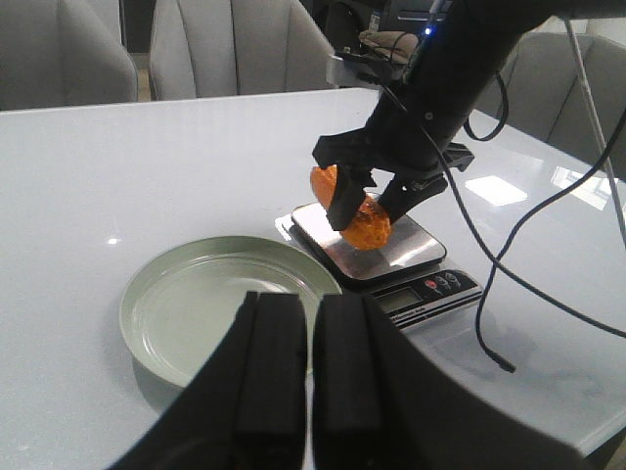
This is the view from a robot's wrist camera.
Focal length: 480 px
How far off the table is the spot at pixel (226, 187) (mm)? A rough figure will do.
0
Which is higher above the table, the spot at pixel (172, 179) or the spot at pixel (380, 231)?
spot at pixel (380, 231)
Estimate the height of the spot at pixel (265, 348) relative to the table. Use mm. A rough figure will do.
261
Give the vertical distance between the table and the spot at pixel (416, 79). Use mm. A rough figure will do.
234
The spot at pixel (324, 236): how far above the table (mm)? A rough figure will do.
38
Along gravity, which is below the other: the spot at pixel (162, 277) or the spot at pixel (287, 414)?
spot at pixel (162, 277)
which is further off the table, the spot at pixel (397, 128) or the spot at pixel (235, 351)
spot at pixel (235, 351)
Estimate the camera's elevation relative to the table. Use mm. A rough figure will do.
330
